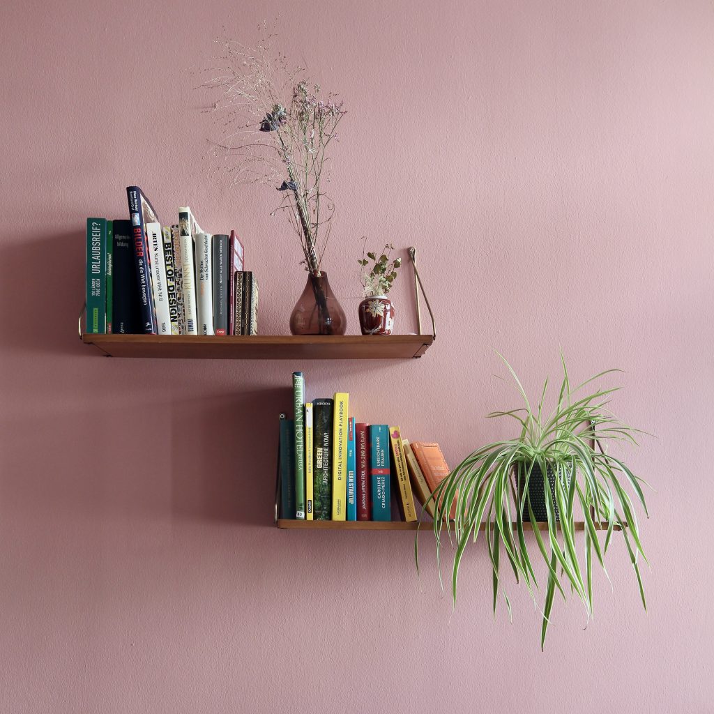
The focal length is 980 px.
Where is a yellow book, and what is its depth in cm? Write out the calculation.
Location: (339, 457)
Edges: (337, 519), (340, 392)
Span in pixels = √((340 - 337)² + (519 - 392)²) = 127 px
Physical span ≈ 26.2 cm
Distance = focal length × physical span / span in pixels = 980 × 26.2 / 127 = 202.2 cm
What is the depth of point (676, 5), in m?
2.335
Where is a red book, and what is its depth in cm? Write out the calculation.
Location: (233, 270)
Edges: (230, 334), (235, 231)
Span in pixels = √((235 - 230)² + (334 - 231)²) = 103 px
Physical span ≈ 21.6 cm
Distance = focal length × physical span / span in pixels = 980 × 21.6 / 103 = 205.5 cm
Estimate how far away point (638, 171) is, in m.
2.281
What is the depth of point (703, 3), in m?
2.338
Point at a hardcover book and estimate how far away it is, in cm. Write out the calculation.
Location: (142, 256)
Edges: (137, 185), (149, 334)
Span in pixels = √((149 - 137)² + (334 - 185)²) = 149 px
Physical span ≈ 30.5 cm
Distance = focal length × physical span / span in pixels = 980 × 30.5 / 149 = 200.6 cm
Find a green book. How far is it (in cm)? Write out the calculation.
Location: (300, 442)
Edges: (298, 372), (301, 519)
Span in pixels = √((301 - 298)² + (519 - 372)²) = 147 px
Physical span ≈ 30.1 cm
Distance = focal length × physical span / span in pixels = 980 × 30.1 / 147 = 200.7 cm
